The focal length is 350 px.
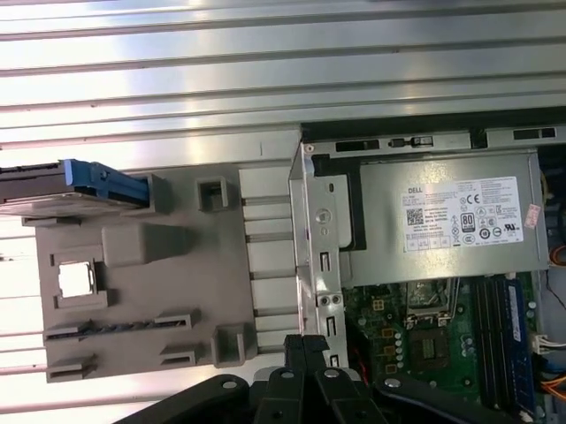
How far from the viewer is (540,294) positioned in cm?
37.3

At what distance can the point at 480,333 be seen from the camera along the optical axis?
0.356 m

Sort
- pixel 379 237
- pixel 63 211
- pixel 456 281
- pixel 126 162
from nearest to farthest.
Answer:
pixel 379 237, pixel 63 211, pixel 456 281, pixel 126 162

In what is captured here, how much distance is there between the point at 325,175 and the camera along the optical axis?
8.24 inches

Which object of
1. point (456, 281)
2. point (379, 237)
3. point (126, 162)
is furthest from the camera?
point (126, 162)

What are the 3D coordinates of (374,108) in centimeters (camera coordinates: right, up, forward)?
(10.3, 12.1, 38.7)

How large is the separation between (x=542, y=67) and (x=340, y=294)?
1.280ft

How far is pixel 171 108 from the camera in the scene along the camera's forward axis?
1.246 ft

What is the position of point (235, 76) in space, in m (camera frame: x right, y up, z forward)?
(-0.050, 0.154, 0.383)

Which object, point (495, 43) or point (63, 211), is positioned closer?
point (63, 211)

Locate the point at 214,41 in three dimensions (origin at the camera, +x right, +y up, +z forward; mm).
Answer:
(-74, 193, 383)

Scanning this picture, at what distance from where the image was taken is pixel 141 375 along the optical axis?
14.45 inches

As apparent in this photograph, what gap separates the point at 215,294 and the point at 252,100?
8.38 inches

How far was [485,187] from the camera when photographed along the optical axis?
22.3cm

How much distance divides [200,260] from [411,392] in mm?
292

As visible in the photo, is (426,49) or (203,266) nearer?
(203,266)

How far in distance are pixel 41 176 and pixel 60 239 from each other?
6.68 inches

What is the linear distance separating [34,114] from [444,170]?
413mm

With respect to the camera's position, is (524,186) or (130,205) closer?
(524,186)

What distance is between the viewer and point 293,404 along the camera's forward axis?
93 millimetres

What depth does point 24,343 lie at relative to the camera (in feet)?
1.206

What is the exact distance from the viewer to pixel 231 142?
0.380 metres

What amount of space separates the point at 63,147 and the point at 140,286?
173mm
